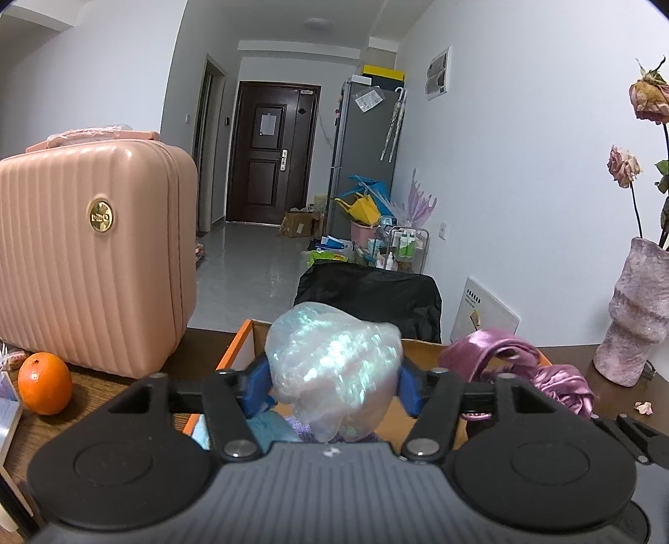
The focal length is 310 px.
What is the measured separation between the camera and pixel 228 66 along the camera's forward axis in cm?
315.6

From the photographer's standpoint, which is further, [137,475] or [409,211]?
[409,211]

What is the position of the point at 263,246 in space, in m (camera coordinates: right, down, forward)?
(-0.782, -0.377, 3.458)

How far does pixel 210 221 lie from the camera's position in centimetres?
360.5

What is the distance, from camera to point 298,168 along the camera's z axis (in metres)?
4.277

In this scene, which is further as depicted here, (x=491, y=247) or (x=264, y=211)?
(x=264, y=211)

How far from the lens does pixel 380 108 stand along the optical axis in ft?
8.103

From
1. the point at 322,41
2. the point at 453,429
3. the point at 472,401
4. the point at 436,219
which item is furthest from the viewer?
the point at 322,41

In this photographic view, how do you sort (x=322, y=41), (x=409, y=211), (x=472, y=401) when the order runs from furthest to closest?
(x=322, y=41), (x=409, y=211), (x=472, y=401)

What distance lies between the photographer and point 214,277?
2.502 metres

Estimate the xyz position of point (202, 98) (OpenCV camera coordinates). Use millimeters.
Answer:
(-1444, -1997, 2813)

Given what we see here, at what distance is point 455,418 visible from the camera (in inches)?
2.83

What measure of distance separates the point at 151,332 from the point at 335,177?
2628mm

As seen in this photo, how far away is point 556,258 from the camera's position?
0.799 meters

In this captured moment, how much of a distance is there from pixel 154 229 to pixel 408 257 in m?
1.646

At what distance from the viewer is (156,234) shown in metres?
0.233

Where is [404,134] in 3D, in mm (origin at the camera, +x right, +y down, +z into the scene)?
(617, -1264, 2464)

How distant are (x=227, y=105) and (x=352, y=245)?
268.3 cm

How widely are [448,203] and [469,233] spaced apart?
1.041ft

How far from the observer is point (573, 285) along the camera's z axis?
71.4cm

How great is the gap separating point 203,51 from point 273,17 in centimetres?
98.8

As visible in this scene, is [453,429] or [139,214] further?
[139,214]

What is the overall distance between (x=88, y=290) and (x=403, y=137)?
8.950 ft
